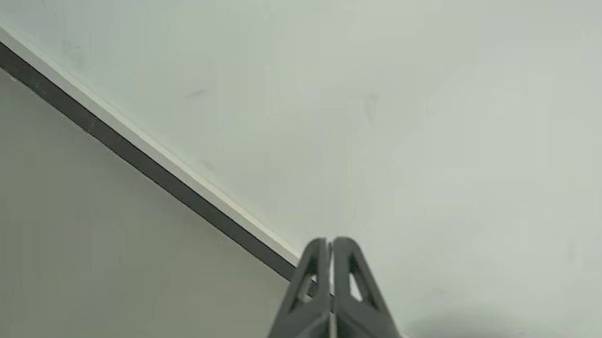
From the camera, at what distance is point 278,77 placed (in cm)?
59.7

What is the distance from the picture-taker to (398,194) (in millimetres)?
650

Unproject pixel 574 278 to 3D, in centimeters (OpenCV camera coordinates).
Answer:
(49.1, 19.4, 66.1)

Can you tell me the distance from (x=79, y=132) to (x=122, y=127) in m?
0.08

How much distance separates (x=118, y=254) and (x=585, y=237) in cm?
74.6

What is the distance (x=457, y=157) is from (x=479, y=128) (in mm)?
54

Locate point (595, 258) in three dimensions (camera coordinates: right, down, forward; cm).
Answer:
(50.7, 15.1, 63.5)

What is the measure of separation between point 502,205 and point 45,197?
27.29 inches

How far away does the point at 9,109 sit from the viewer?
62.5 cm

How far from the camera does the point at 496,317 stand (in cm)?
73.6

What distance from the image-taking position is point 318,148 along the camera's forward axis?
0.64 m

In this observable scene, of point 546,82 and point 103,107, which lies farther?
point 103,107

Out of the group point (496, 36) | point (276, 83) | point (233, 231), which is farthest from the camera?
point (233, 231)

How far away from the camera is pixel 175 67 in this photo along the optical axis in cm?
61.9

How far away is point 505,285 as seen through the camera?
697 mm

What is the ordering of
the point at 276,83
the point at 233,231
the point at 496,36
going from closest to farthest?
the point at 496,36, the point at 276,83, the point at 233,231

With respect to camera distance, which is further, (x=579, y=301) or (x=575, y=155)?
(x=579, y=301)

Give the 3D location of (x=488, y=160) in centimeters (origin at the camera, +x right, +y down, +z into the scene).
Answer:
(28.6, -1.4, 59.5)

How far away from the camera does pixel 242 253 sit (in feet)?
2.48

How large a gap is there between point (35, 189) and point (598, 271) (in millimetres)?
915

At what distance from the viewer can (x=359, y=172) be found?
25.38 inches

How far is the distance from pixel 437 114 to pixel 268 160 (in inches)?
10.78

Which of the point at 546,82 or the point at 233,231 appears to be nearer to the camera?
the point at 546,82
